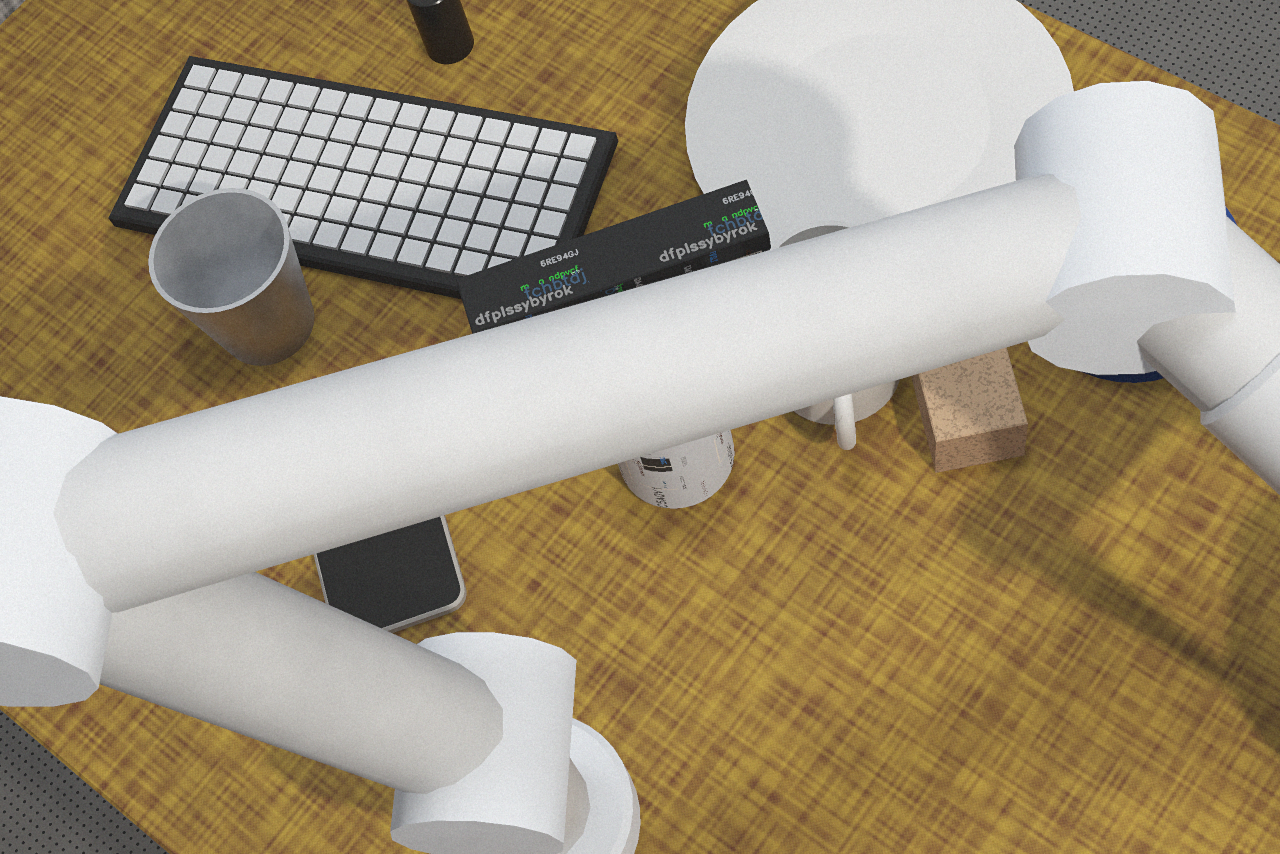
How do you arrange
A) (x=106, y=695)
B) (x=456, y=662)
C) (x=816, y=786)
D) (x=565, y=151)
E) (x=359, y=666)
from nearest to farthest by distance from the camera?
(x=359, y=666) < (x=456, y=662) < (x=816, y=786) < (x=106, y=695) < (x=565, y=151)

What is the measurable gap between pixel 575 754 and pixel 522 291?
0.251m

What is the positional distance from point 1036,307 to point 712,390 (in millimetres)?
126

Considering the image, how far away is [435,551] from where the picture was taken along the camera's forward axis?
39.33 inches

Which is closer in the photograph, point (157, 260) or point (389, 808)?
point (389, 808)

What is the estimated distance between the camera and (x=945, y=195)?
1.059 m

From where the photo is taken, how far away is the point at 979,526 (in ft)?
3.177

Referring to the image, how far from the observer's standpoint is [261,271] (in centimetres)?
109.0

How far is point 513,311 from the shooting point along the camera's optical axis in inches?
38.08

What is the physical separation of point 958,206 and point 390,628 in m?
0.457

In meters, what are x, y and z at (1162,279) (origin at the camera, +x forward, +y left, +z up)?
(0.632, -0.186, 0.052)

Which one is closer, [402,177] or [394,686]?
[394,686]

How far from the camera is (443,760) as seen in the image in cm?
74.7

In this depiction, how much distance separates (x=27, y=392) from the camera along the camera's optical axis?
109.5 cm

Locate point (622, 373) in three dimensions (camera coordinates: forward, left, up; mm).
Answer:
(620, 6, 19)

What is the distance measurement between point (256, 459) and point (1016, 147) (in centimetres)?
32.0

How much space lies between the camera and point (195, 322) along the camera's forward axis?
40.31 inches
